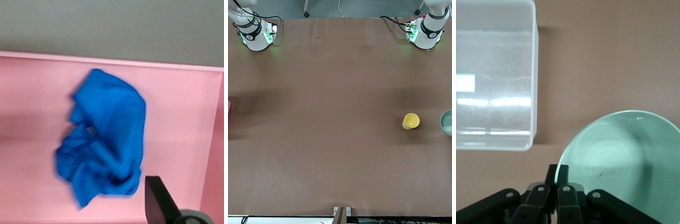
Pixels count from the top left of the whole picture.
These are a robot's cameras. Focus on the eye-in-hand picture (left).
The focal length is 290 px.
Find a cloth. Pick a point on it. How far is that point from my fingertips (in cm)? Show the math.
Where the fingertips would meet: at (59, 181), depth ≈ 16.4 cm
Cloth: at (103, 135), depth ≈ 33.7 cm
Ahead = object depth - fingertip depth = 33.7 - 16.4 = 17.3 cm
Right of the fingertips ≈ 4.0 cm
Down from the fingertips ≈ 0.9 cm
Distance = √(ahead² + right² + down²) = √(17.3² + 4.0² + 0.9²) = 17.8 cm
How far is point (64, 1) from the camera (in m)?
0.330
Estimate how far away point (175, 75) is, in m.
0.361
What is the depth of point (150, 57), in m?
0.356
